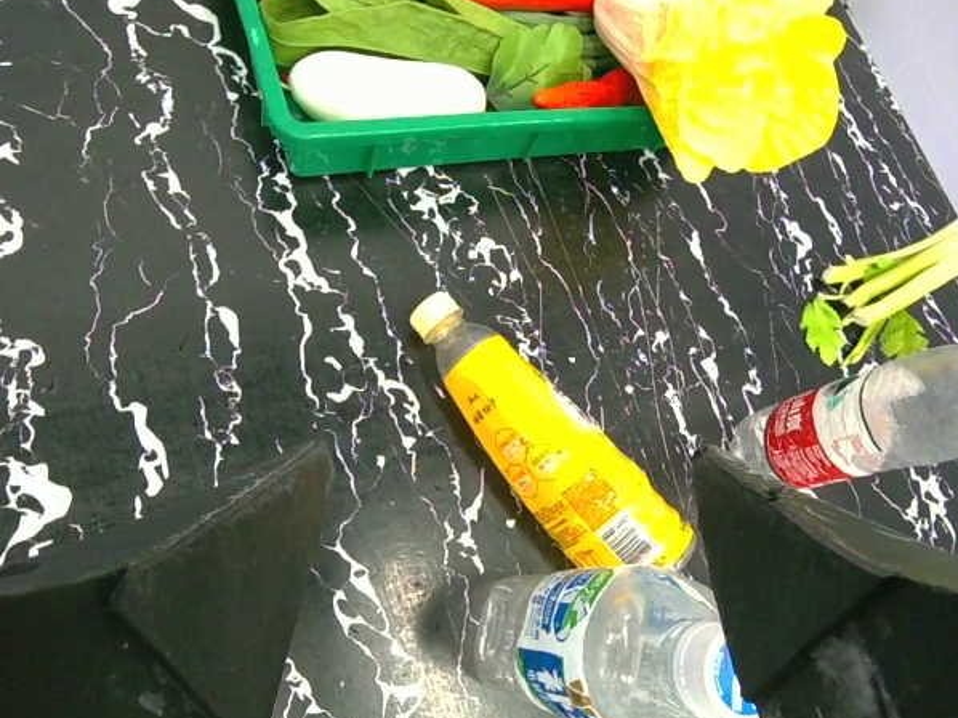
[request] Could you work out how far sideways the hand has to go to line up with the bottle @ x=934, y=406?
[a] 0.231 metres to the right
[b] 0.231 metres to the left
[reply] [a] 0.231 metres to the right
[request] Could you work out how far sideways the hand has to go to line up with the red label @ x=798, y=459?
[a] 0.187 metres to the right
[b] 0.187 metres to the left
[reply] [a] 0.187 metres to the right
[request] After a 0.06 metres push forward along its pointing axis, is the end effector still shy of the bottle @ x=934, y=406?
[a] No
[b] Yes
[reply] [b] Yes
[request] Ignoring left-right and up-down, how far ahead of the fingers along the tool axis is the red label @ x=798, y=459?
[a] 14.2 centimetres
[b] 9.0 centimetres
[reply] [a] 14.2 centimetres
